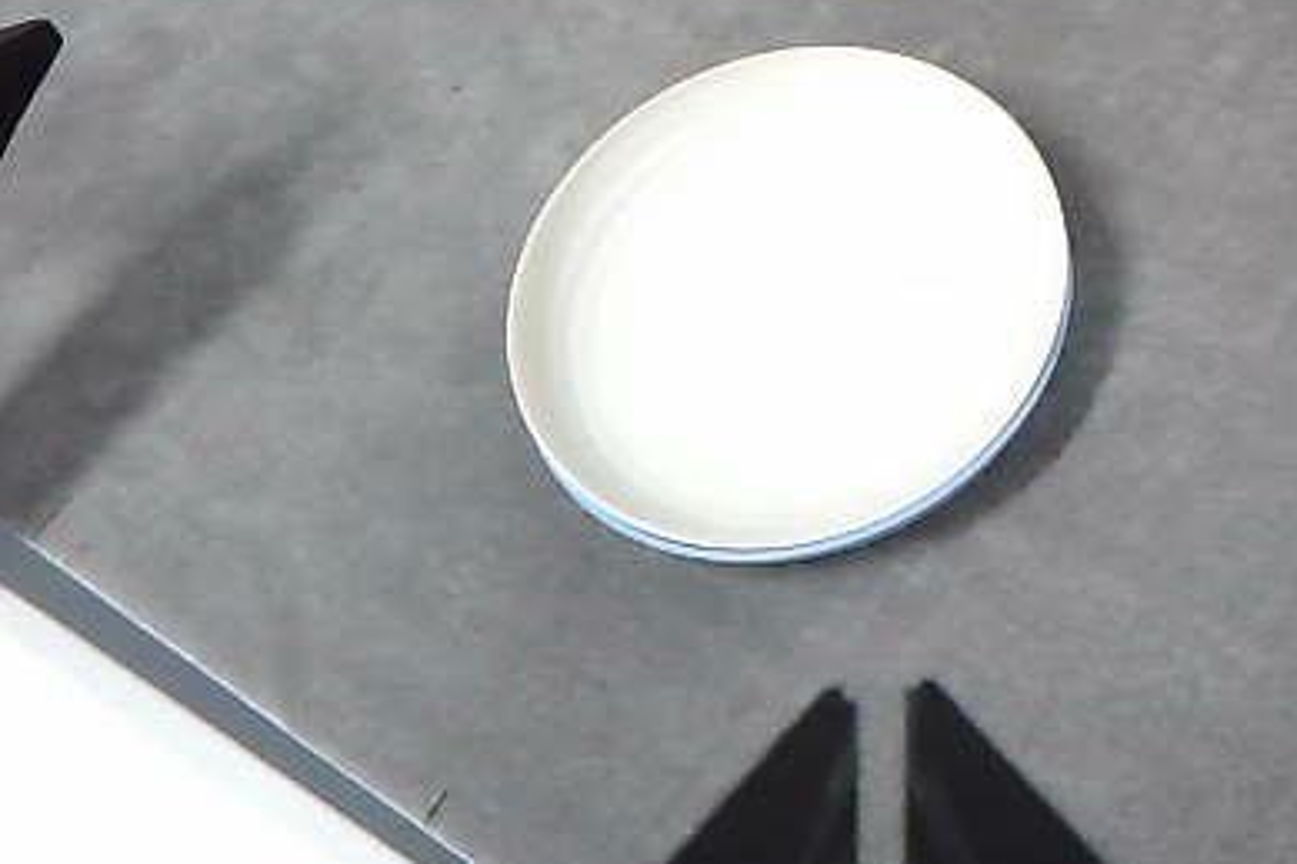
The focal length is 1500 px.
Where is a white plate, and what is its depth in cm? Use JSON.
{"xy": [791, 298], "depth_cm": 54.7}
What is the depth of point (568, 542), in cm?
52.8
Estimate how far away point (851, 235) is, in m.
0.555
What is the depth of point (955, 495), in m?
0.501
